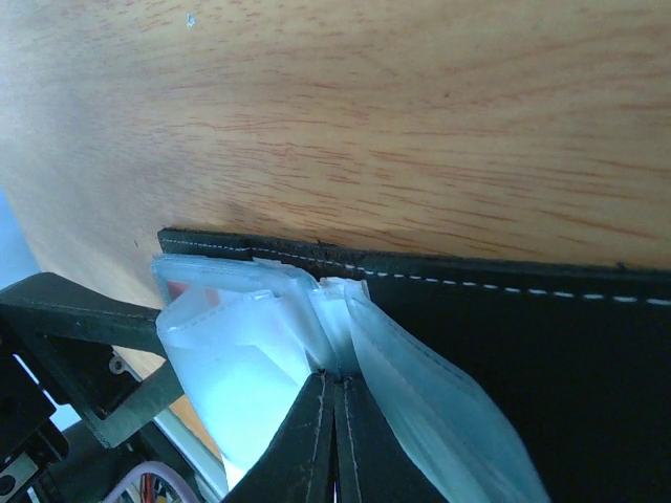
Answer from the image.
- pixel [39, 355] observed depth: 13.6 centimetres
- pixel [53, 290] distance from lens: 13.5 centimetres
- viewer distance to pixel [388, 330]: 7.3 centimetres
